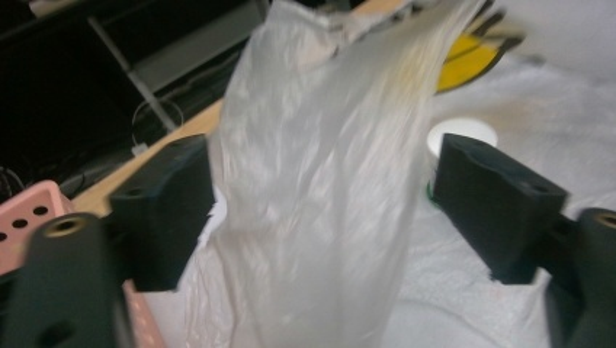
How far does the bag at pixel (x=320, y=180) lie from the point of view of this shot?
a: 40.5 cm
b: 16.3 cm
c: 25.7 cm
c
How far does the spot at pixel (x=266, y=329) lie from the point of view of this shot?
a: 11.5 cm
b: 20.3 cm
b
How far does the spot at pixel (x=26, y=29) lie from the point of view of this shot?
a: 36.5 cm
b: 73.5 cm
b
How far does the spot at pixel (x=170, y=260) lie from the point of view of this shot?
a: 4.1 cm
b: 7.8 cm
b
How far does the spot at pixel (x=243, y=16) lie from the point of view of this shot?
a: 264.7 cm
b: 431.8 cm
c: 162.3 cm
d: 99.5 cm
c
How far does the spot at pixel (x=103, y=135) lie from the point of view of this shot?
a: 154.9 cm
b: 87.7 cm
a
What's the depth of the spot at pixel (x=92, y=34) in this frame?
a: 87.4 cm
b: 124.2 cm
b
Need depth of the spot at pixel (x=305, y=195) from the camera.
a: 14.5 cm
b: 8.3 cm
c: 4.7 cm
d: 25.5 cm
d
